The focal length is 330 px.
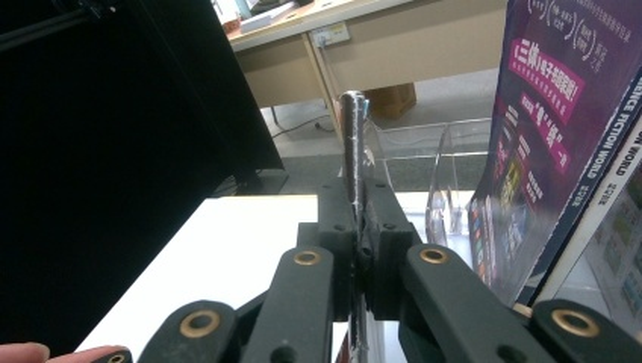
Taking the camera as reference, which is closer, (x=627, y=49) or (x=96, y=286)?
(x=627, y=49)

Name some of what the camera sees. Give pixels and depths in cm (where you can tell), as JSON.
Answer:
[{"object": "purple book", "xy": [553, 114], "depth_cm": 18.2}, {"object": "magazine", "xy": [352, 129], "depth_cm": 9.4}, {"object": "clear acrylic stand", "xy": [445, 174]}]

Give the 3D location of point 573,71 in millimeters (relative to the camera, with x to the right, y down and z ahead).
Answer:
(125, -55, 163)

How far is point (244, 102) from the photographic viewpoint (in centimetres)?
144.7

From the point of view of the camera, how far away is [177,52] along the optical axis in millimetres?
1383

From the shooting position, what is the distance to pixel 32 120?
1.038 meters

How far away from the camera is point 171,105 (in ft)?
5.036

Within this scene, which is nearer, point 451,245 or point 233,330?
point 233,330

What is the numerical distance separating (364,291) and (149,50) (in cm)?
163.3

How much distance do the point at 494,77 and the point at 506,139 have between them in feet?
6.759

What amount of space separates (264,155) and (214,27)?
1.974ft

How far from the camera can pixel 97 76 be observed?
1222 millimetres

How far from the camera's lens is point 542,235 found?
0.175m

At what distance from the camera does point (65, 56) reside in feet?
3.679

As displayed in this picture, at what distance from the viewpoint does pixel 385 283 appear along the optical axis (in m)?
0.080

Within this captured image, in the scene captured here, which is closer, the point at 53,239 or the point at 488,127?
the point at 488,127

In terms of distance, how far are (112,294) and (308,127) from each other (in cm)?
152.9

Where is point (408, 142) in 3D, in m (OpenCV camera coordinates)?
(0.099, -0.045, 0.376)
